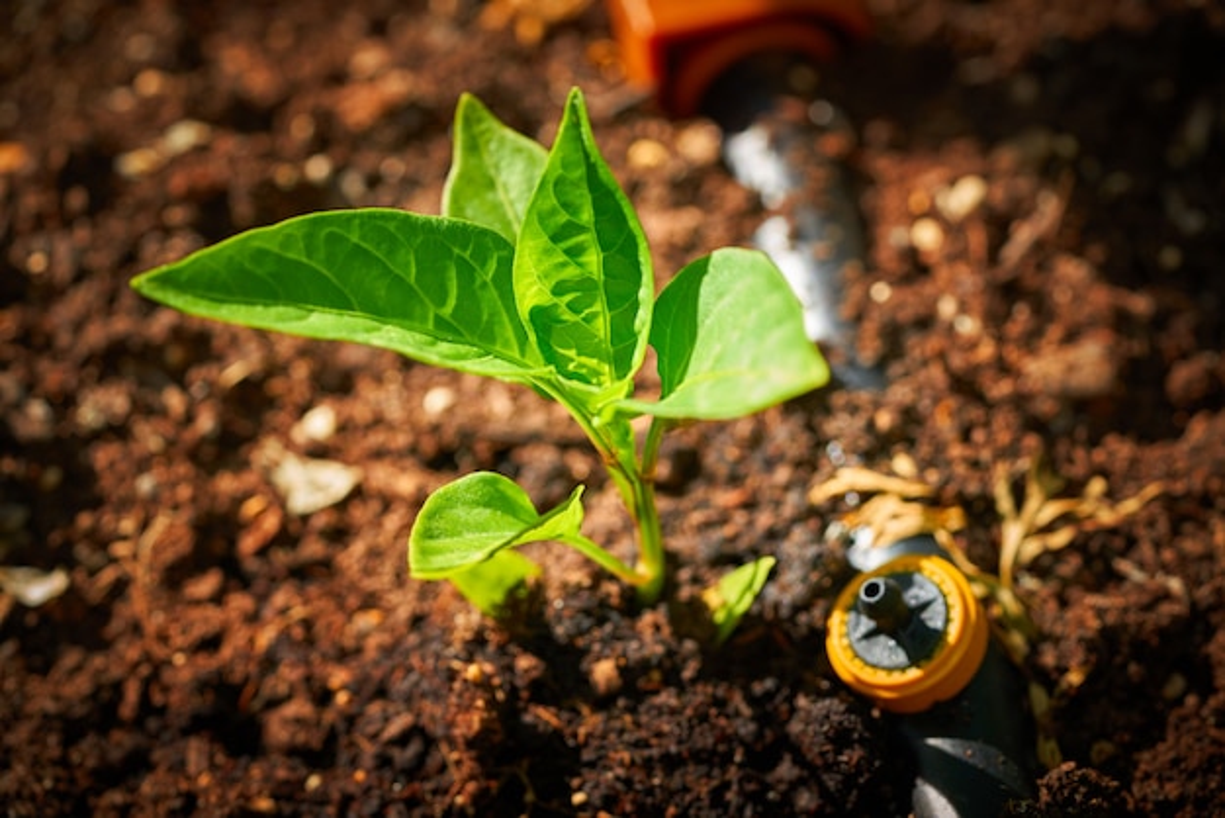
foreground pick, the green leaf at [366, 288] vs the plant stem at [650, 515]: The green leaf.
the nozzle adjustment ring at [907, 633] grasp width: 2.4 cm.
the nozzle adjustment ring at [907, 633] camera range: 24.6 cm.
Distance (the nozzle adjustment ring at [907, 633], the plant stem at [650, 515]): 4.2 cm.
